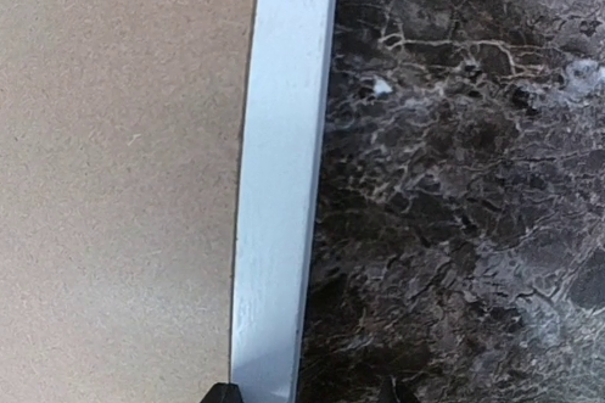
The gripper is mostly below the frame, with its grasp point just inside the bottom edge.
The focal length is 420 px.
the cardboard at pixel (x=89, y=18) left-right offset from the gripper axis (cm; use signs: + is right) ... -6
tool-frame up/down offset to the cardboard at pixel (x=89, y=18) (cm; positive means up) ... 9
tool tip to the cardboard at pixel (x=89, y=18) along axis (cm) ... 5
